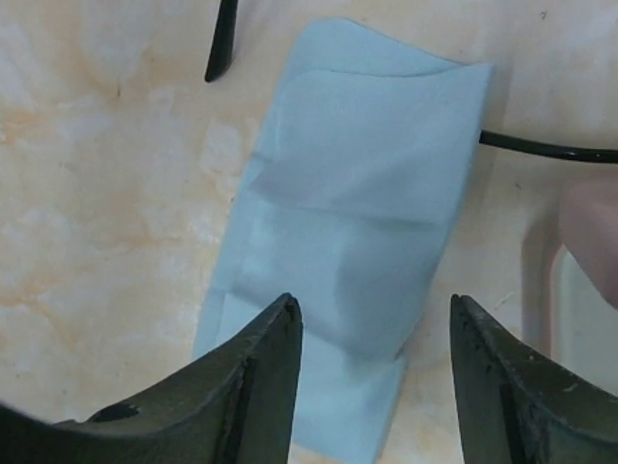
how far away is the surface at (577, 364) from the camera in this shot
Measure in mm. Approx. 163 mm.
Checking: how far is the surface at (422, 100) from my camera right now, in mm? Approx. 163 mm.
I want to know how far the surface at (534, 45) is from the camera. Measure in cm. Approx. 15.8 cm.
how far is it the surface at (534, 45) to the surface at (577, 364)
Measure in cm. Approx. 9.9 cm.
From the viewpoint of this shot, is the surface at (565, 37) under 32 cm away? Yes.
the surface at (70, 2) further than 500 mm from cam No.
